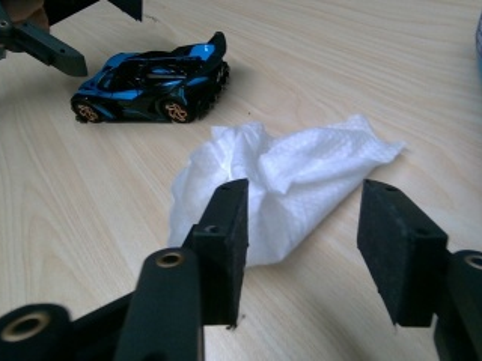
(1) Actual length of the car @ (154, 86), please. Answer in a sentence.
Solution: The length of the car @ (154, 86) is about 13.1 centimetres.
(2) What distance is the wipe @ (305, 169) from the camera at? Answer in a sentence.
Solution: Relative to the camera, the wipe @ (305, 169) sits at a depth of 17.2 centimetres.
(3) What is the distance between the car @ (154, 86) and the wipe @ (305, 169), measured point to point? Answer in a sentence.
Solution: A straight line from the car @ (154, 86) to the wipe @ (305, 169) would be 13.7 centimetres long.
